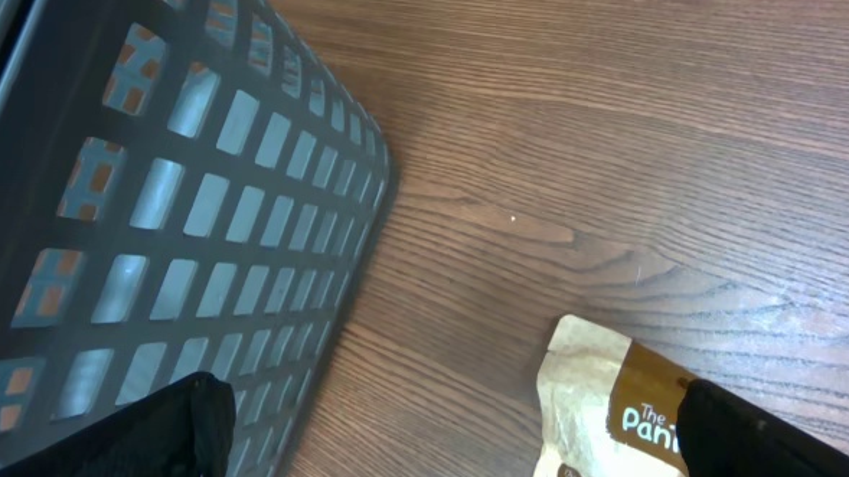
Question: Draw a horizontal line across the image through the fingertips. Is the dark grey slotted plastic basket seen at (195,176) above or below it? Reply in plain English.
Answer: The dark grey slotted plastic basket seen at (195,176) appears above the fingertips in the image.

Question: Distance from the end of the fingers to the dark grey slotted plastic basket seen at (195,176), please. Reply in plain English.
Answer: The gap between the jaw tips and the dark grey slotted plastic basket seen at (195,176) is about 13.7 cm.

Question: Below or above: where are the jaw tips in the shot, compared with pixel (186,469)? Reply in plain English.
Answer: In the shot, the jaw tips are above pixel (186,469).

